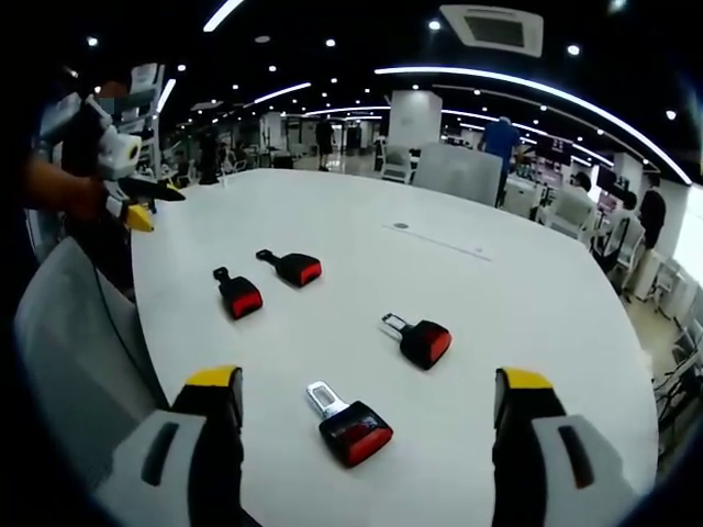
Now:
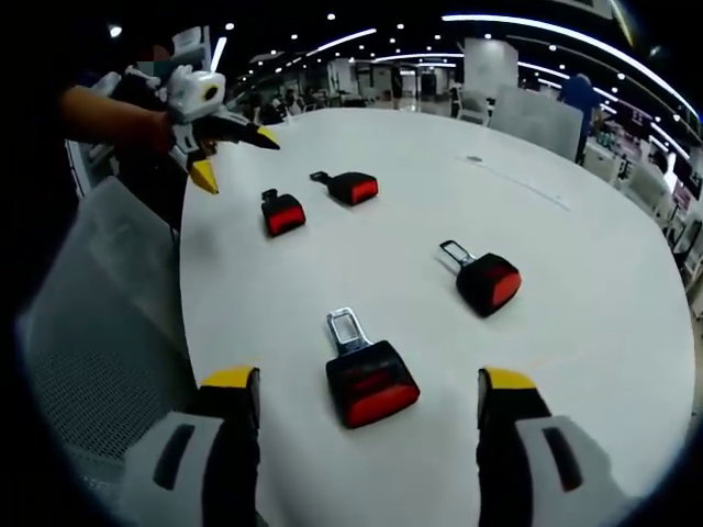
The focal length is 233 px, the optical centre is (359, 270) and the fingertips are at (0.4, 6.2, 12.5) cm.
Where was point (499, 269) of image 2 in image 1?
[433, 332]
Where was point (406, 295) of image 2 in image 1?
[362, 363]
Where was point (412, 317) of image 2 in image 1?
[371, 380]
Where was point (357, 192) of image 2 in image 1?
[304, 275]
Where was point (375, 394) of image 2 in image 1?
[364, 437]
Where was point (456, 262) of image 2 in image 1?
[397, 332]
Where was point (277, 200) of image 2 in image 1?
[231, 282]
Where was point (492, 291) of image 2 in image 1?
[430, 350]
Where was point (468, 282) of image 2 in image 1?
[409, 346]
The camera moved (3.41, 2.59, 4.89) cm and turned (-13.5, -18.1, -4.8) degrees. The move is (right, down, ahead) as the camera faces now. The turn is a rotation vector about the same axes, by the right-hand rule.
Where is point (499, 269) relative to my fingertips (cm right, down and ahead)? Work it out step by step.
Match in image 1: (433, 332)
Lens distortion: too large to triangulate
Estimated depth ≈ 17.0 cm
Right of the camera ≈ 11.7 cm
Down from the camera ≈ -0.1 cm
Offset = (right, down, depth) - fingertips = (11.7, -0.1, 17.0) - (0.4, 6.2, 12.5) = (11.3, -6.3, 4.5) cm
Between the fingers? no
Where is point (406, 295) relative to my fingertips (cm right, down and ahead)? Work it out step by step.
Match in image 1: (362, 363)
Lens distortion: too large to triangulate
Estimated depth ≈ 19.8 cm
Right of the camera = (x - centre x) · depth / focal length = (406 - 359) · 19.8 / 233 = 4.0 cm
Down from the camera = (y - centre y) · depth / focal length = (295 - 270) · 19.8 / 233 = 2.1 cm
Offset = (right, down, depth) - fingertips = (4.0, 2.1, 19.8) - (0.4, 6.2, 12.5) = (3.6, -4.1, 7.3) cm
Between the fingers? no
